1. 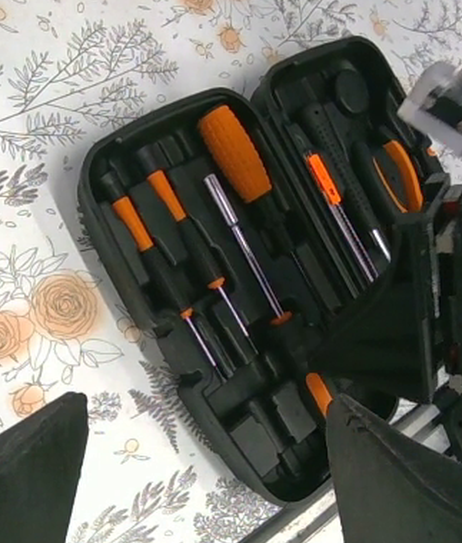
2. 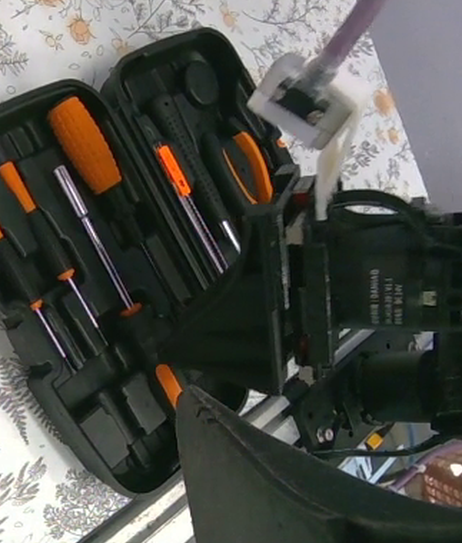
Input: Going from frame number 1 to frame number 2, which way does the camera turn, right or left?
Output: Right
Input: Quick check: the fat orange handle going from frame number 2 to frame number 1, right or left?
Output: Right
